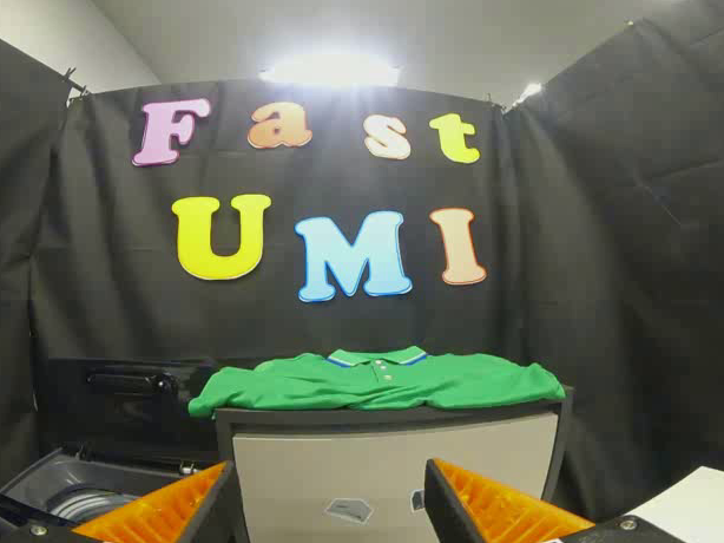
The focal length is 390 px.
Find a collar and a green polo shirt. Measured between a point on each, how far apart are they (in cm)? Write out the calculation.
Collar: at (402, 357), depth ≈ 59.7 cm
Green polo shirt: at (250, 388), depth ≈ 38.6 cm
Offset in the image plane ≈ 19.0 cm
Depth offset = 59.7 - 38.6 = 21.1 cm
Straight-line distance = sqrt(offset in the image plane^2 + depth offset^2) = sqrt(19.0^2 + 21.1^2) = 28.4 cm
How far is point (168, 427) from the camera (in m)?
0.60
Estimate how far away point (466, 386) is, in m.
0.40
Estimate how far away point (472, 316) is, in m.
1.23
